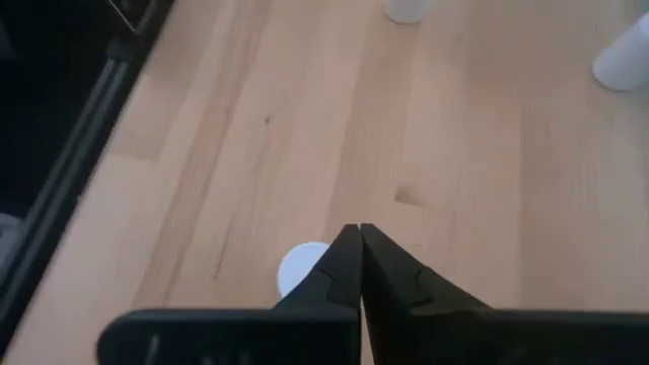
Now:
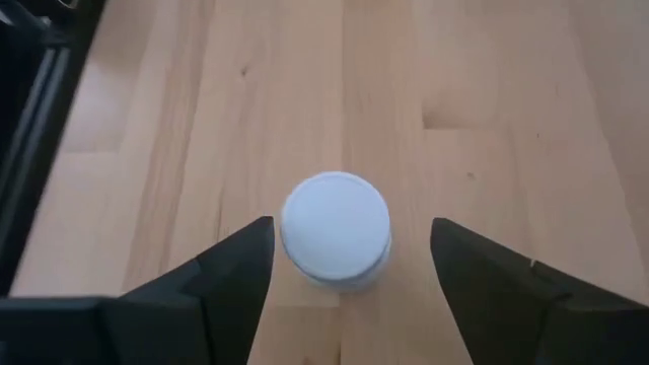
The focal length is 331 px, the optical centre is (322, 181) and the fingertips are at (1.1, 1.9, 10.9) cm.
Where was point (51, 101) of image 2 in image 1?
[106, 107]
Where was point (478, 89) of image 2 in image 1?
[442, 178]
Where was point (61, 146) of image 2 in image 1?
[108, 146]
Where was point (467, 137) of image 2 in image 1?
[424, 214]
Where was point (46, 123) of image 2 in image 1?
[99, 125]
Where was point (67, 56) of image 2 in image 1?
[125, 69]
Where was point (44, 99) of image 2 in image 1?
[100, 105]
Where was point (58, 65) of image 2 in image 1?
[116, 77]
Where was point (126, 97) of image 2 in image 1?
[168, 119]
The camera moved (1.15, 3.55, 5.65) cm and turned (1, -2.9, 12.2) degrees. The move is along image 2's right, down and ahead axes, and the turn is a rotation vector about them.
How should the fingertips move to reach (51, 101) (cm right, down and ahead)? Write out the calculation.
Same point in image 1: (106, 107)
Lens distortion: small
With the camera's turn undone = (106, 107) rotated by (-1, 2.9, -12.2) degrees = (120, 159)
Parallax in x = 120 - 51 = 69 px
Pixels from centre = 120 - 322 = -202 px
Depth = (focal length * move right - pixels from centre * move ahead) / parallax = (331 * 1.15 - (-202) * 5.65) / 69 = (380.65 - (-1141.3)) / 69 = 1521.95 / 69 = 22.1 cm
Right of the camera: about -18.4 cm
Down from the camera: about -5.4 cm
From the fingertips = (right, down, depth) - fingertips = (-18.4, -5.4, 22.1) - (1.1, 1.9, 10.9) = (-19.5, -7.3, 11.2) cm
If I closed now, would that point be between the fingertips? no
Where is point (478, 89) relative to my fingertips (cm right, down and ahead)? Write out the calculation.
Same point in image 1: (442, 178)
Lens distortion: small
With the camera's turn undone = (442, 178) rotated by (-1, 2.9, -12.2) degrees = (458, 156)
Parallax in y = 156 - 89 = 67 px
Pixels from centre = 156 - 181 = -25 px
Depth = (focal length * move down - pixels from centre * move ahead) / parallax = (331 * 3.55 - (-25) * 5.65) / 67 = (1175.05 - (-141.25)) / 67 = 1316.3 / 67 = 19.6 cm
Right of the camera = (x - centre x) * depth / focal length = (478 - 322) * 19.6 / 331 = 9.2 cm
Down from the camera = (y - centre y) * depth / focal length = (89 - 181) * 19.6 / 331 = -5.4 cm
From the fingertips = (right, down, depth) - fingertips = (9.2, -5.4, 19.6) - (1.1, 1.9, 10.9) = (8.1, -7.3, 8.7) cm
If I closed now, would that point be between the fingertips? no
